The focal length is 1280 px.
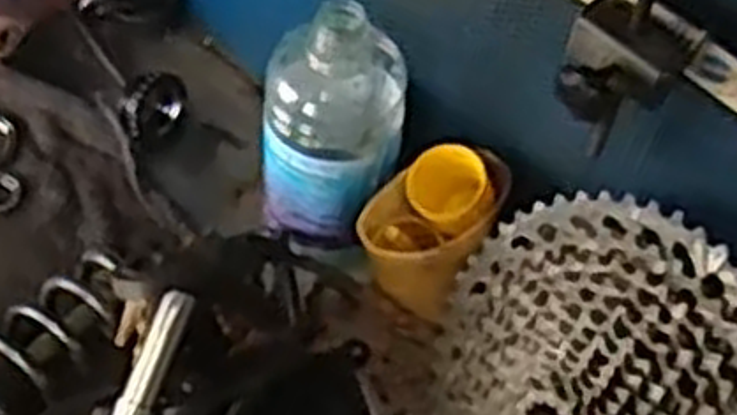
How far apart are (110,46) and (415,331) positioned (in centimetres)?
28.8

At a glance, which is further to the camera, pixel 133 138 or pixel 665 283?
pixel 133 138

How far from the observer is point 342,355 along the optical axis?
691 mm

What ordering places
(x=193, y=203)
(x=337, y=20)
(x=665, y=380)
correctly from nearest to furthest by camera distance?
1. (x=665, y=380)
2. (x=337, y=20)
3. (x=193, y=203)

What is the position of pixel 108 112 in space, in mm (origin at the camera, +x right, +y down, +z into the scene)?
(-156, -57, 755)

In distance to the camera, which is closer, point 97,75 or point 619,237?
point 619,237

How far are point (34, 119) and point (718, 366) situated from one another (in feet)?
1.394

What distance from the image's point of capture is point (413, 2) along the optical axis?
0.652 m

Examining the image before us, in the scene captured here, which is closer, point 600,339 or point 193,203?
point 600,339

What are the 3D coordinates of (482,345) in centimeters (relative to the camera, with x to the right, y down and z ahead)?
(5.5, 6.7, 63.8)

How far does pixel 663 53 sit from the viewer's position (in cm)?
51.5

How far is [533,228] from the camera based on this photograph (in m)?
0.622

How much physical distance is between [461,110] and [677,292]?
159 millimetres

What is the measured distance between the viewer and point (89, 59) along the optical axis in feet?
2.656

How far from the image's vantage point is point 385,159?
0.684m

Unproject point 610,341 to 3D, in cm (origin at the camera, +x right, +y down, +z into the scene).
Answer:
(10.6, 5.8, 57.5)

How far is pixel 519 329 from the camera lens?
61.1 cm

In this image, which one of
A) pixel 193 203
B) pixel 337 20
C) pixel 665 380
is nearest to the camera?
pixel 665 380

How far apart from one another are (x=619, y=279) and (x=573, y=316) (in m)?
0.027

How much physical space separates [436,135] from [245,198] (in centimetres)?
14.2

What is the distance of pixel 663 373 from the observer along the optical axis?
560 millimetres

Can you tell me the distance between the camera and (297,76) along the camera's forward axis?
2.116ft

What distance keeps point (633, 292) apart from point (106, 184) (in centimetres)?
32.8
